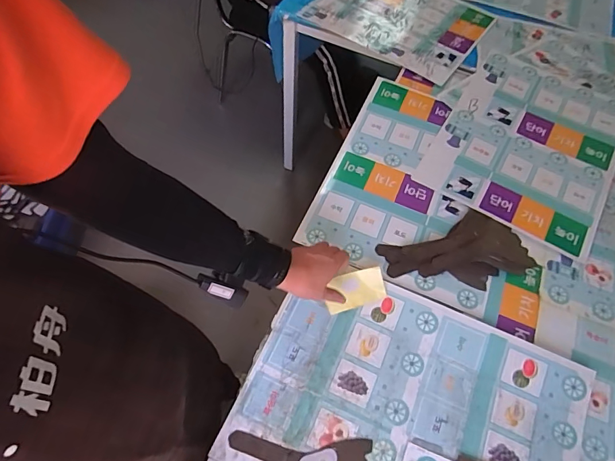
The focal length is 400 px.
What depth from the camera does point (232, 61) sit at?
1.811 meters

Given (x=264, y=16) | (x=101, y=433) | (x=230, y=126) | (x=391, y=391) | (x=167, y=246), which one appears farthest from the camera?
(x=230, y=126)

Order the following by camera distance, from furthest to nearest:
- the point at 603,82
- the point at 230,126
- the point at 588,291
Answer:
the point at 230,126 > the point at 603,82 > the point at 588,291

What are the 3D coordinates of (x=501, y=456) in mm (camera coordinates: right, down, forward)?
(304, 355, 633)

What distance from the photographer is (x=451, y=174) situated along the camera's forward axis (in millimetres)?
913

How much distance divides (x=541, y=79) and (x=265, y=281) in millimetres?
1042

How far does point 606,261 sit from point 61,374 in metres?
0.973

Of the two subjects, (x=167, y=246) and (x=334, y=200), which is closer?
(x=167, y=246)

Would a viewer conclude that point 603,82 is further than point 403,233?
Yes

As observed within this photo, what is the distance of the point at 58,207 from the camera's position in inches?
15.00

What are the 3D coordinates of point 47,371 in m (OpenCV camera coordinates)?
(-0.189, 0.102, 0.293)

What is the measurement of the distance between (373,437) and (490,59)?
3.478 feet

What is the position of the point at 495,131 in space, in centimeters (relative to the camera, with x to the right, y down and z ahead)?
(46.4, -24.6, 99.6)

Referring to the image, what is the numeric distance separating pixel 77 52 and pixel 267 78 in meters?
1.610

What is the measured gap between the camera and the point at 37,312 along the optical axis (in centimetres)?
28.5

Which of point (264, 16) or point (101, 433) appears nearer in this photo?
point (101, 433)

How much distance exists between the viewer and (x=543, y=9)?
1373mm

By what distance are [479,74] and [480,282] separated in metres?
0.640

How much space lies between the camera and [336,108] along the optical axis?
1705mm

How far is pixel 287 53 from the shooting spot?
1321 mm

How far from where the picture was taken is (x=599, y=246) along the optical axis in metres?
0.857

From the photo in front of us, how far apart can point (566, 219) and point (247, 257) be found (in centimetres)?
72.9

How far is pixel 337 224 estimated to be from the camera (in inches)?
31.98
